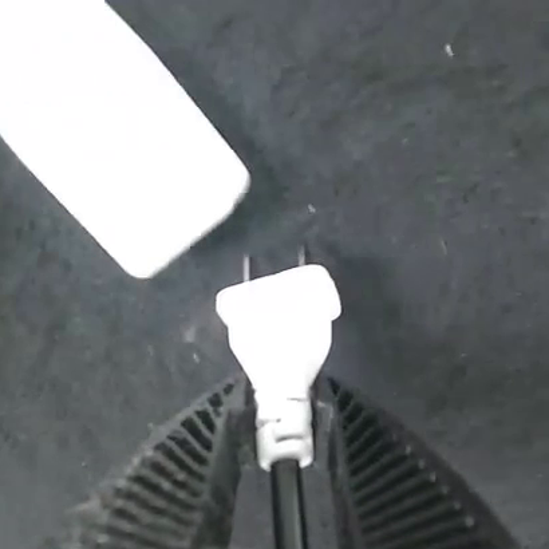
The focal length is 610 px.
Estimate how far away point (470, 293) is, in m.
0.144
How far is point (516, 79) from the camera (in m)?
0.121
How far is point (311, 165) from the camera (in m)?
0.132
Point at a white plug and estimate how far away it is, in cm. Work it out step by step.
Pixel: (279, 315)
Edges: (270, 276), (311, 424)
Span in pixels = sqrt((311 - 270)^2 + (424 - 276)^2) = 154 px
Real span: about 3.2 cm
Depth = focal length * real span / span in pixels = 610 * 3.2 / 154 = 12.7 cm
